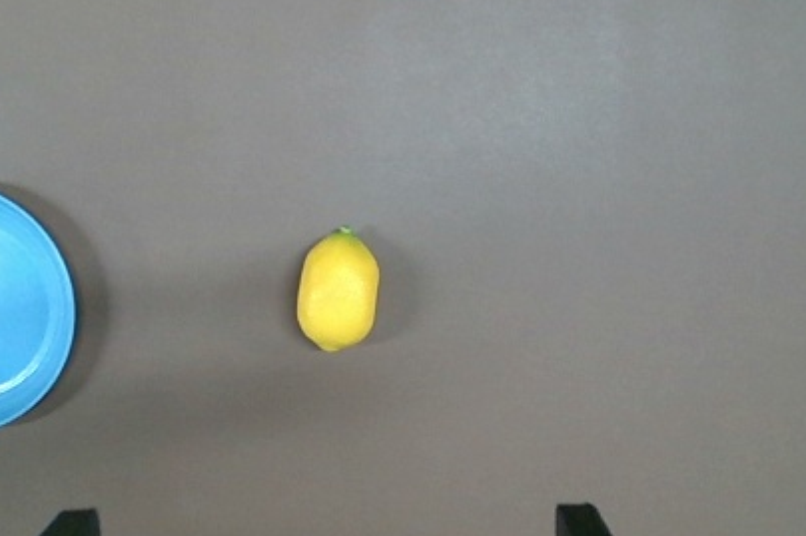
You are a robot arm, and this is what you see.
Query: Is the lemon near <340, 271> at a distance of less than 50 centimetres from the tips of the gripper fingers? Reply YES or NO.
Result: YES
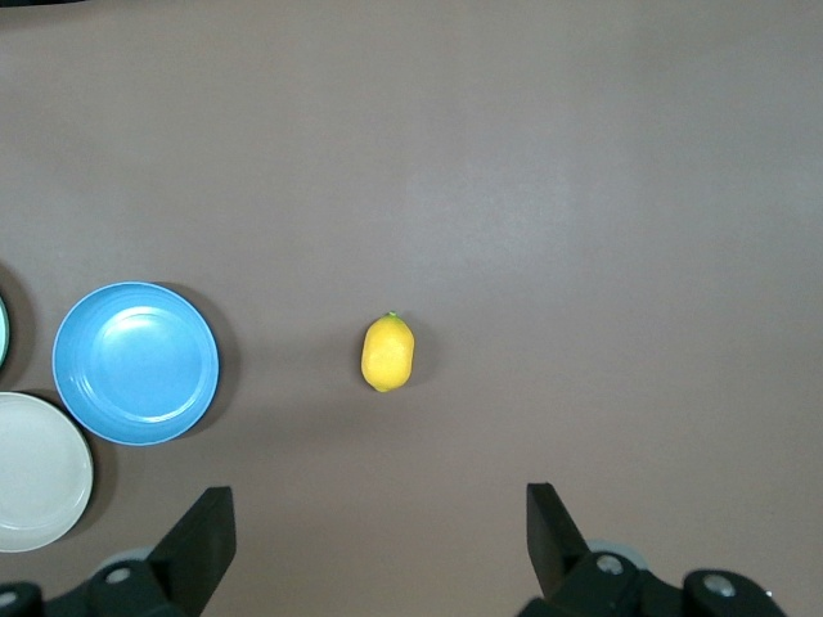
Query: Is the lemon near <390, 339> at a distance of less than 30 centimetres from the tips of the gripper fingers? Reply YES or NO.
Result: NO
